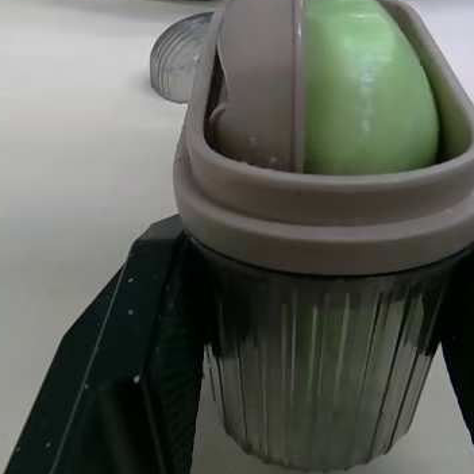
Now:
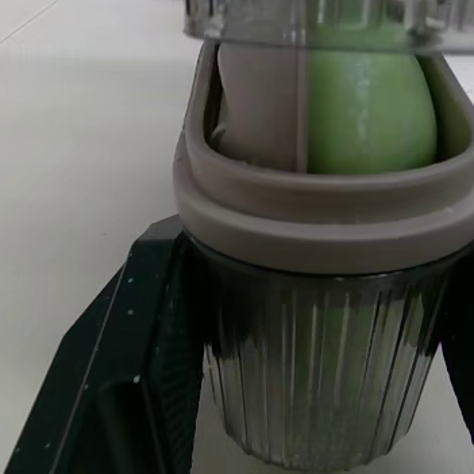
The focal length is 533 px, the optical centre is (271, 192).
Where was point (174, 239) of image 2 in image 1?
on the gripper
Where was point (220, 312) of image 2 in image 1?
on the gripper
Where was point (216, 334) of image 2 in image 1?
on the gripper
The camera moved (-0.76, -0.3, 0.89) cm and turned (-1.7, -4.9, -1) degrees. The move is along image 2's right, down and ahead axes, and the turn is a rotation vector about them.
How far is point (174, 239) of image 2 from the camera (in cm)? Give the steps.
Same point in image 1: it moves with the camera, so can't triangulate
Depth by eye ≈ 7.5 cm
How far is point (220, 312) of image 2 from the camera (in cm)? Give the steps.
Same point in image 1: it moves with the camera, so can't triangulate
Depth by eye ≈ 7.7 cm
